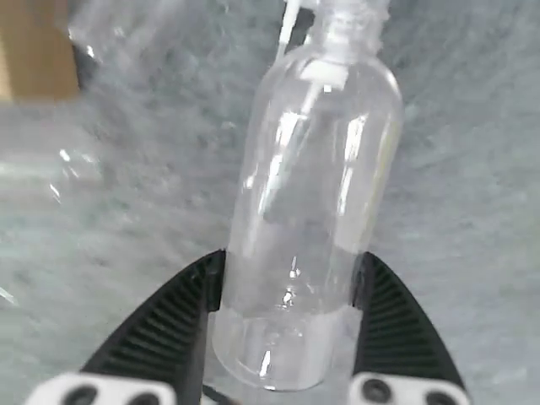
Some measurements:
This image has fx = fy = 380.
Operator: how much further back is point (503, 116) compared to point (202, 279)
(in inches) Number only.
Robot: 2.8
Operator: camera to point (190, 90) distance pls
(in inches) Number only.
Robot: 7.3
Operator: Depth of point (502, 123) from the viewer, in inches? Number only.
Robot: 7.5
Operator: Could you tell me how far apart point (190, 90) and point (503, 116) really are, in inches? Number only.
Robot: 6.1
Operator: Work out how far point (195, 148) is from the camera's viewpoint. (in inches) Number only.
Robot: 7.6
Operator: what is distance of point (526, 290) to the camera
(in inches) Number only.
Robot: 8.6
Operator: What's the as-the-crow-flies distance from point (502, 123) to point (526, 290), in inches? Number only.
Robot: 3.9
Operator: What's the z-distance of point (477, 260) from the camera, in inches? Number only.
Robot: 8.4
